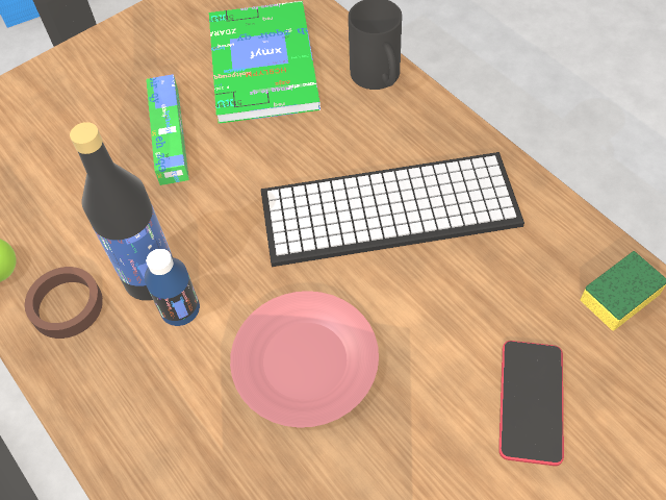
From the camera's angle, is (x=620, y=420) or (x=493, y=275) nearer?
(x=620, y=420)

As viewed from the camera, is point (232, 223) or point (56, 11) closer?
point (232, 223)

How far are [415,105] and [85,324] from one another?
0.596m

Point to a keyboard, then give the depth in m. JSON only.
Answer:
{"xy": [388, 208], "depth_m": 1.123}

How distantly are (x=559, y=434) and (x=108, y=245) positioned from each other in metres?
0.590

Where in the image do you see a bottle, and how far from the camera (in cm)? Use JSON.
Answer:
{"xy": [118, 211], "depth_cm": 91.6}

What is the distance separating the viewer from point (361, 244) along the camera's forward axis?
1.096 meters

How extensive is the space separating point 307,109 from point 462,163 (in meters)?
0.264

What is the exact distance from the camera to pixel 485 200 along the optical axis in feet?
3.696

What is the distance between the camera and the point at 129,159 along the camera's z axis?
3.984 feet

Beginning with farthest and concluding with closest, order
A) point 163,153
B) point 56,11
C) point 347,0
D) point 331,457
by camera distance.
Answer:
point 347,0
point 56,11
point 163,153
point 331,457

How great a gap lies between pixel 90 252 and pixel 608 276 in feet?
2.329

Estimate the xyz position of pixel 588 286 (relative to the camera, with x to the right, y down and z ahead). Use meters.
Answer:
(0.329, 0.048, 1.019)

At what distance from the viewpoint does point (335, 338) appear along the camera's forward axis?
40.60 inches

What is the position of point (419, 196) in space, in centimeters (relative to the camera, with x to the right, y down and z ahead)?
(12.4, -7.7, 113.2)

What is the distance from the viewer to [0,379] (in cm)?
189.7

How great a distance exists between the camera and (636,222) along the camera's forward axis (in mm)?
2059

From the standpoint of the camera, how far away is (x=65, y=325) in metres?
1.036

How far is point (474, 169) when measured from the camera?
3.798 ft

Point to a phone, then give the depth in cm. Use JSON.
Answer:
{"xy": [532, 403], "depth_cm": 96.7}
